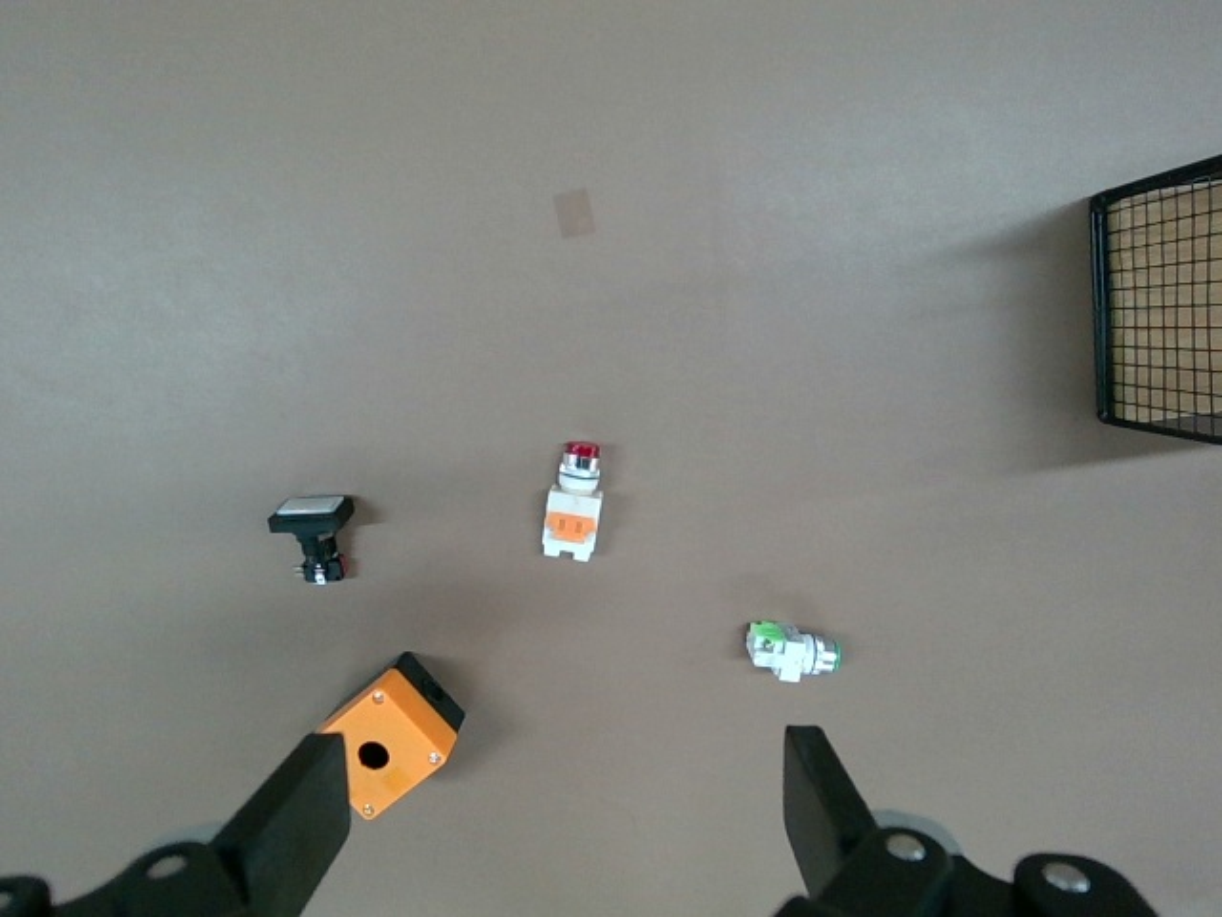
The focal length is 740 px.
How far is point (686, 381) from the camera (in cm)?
52.1
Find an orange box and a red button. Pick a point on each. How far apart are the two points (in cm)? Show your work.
Orange box: at (394, 736), depth ≈ 50.5 cm
Red button: at (575, 507), depth ≈ 51.8 cm
Offset across the image ≈ 20.0 cm
Depth offset = 51.8 - 50.5 = 1.3 cm
Total distance = √(offset across the image² + depth offset²) = √(20.0² + 1.3²) = 20.0 cm
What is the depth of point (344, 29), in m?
0.480
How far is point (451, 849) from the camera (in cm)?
59.7
